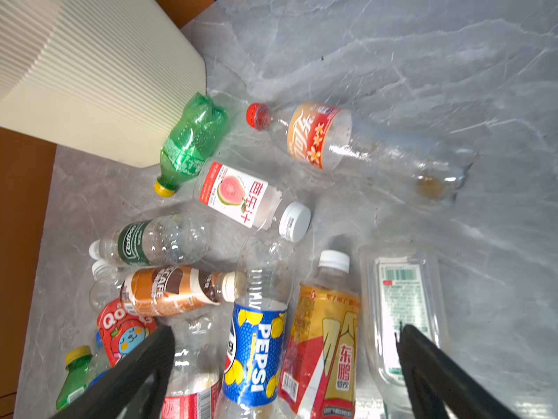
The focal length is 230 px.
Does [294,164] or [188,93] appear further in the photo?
[188,93]

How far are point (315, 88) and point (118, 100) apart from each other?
0.833 ft

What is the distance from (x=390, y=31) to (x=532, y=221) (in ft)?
0.791

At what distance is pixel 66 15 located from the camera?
232 millimetres

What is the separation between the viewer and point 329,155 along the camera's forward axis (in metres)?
0.231

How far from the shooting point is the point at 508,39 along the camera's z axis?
0.219 metres

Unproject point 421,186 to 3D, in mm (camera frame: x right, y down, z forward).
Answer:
(130, -20, 211)

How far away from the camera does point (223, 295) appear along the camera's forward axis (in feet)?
0.925

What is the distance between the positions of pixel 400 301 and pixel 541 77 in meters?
0.231

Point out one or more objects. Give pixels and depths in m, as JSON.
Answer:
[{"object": "yellow-and-blue Pepsi bottle", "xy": [257, 355], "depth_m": 0.222}]

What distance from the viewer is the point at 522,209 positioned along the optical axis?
19.3cm

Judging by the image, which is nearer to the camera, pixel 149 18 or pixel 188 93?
pixel 149 18

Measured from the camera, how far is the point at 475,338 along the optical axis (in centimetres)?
19.3

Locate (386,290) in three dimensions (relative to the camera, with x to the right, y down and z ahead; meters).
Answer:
(0.079, 0.055, 0.171)

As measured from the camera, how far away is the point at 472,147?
217 mm

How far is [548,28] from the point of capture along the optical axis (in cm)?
20.6

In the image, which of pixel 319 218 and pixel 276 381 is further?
pixel 319 218

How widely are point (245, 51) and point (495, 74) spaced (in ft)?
1.114
